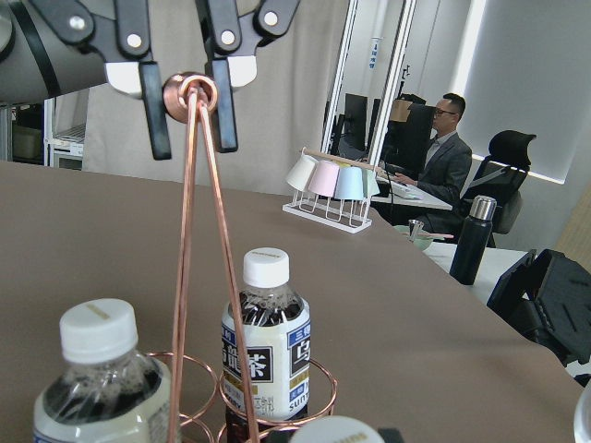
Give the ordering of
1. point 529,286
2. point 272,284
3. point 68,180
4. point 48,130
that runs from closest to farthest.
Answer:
point 272,284, point 529,286, point 68,180, point 48,130

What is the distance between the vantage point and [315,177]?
1125 mm

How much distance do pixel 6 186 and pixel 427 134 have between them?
171.4 cm

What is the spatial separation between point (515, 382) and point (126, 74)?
620mm

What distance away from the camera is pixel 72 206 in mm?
955

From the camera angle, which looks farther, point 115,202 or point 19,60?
point 115,202

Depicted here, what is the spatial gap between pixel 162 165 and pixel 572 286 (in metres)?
1.561

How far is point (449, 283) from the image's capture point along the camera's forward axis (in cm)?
88.5

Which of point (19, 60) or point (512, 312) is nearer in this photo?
point (19, 60)

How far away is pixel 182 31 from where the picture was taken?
1.722 metres

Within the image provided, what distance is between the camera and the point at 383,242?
108.7 centimetres

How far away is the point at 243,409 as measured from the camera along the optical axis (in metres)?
0.299

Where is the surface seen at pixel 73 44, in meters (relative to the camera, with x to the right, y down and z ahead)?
(-0.082, -0.065, 0.157)

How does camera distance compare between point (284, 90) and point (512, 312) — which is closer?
point (512, 312)

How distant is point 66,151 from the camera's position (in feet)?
5.957

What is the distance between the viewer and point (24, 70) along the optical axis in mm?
469

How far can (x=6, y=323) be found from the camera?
20.45 inches

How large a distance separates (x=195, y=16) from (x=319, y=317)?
4.906ft

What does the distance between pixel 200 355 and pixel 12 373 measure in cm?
19.6

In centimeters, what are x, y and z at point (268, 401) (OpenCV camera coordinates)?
(-1.9, 12.3, 29.0)

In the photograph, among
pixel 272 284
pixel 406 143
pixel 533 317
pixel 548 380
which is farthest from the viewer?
pixel 406 143

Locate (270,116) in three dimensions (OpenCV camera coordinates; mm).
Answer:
(-116, -452, 1863)

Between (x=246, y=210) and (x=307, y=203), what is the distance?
0.224 m
